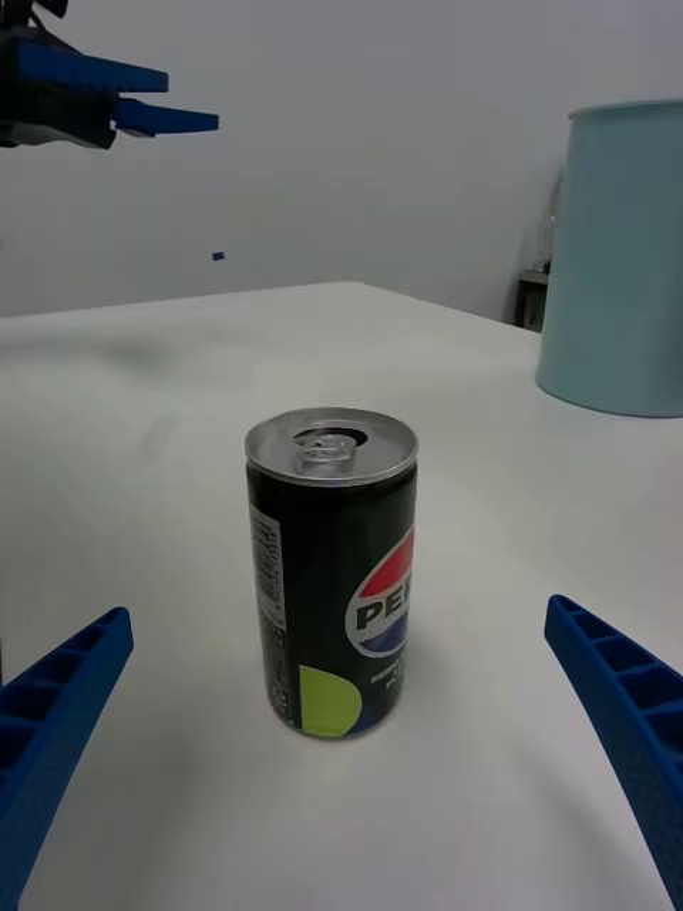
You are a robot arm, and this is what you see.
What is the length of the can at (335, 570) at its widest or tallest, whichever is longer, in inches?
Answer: 4 in
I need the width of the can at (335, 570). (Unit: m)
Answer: 0.05 m
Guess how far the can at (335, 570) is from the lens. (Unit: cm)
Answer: 16 cm
